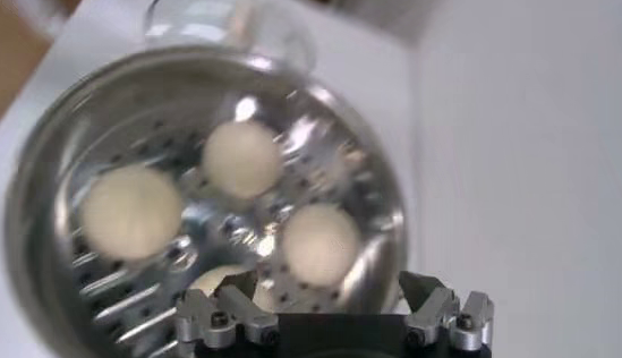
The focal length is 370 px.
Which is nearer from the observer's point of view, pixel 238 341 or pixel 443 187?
pixel 238 341

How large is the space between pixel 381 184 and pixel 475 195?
23.9 cm

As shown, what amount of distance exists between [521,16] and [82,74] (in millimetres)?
635

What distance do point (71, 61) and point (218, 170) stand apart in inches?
14.10

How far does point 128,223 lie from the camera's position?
0.277 m

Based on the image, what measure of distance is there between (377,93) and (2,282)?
0.628 metres

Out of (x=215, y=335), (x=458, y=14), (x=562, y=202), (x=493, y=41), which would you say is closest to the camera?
(x=215, y=335)

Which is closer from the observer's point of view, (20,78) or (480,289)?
(480,289)

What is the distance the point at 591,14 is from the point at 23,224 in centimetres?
58.4

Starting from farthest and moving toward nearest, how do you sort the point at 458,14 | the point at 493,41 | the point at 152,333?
1. the point at 458,14
2. the point at 493,41
3. the point at 152,333

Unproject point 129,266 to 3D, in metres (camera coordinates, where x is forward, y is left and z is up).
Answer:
(0.304, 0.150, -0.073)

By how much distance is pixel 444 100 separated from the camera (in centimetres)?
66.2

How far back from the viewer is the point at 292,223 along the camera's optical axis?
0.344 metres

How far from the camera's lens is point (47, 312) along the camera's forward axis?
23.0 centimetres

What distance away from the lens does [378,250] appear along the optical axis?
13.01 inches

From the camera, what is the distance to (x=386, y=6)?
1.100 m

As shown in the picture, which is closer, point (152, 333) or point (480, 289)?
point (152, 333)

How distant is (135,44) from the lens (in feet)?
1.920

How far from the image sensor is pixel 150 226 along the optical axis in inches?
11.20

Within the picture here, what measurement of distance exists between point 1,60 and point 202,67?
4.483ft

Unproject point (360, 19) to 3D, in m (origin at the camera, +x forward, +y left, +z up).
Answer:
(1.318, -0.175, 0.558)

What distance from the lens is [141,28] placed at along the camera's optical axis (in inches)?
23.72

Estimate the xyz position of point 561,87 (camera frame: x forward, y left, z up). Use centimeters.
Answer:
(43.4, -29.4, 10.7)
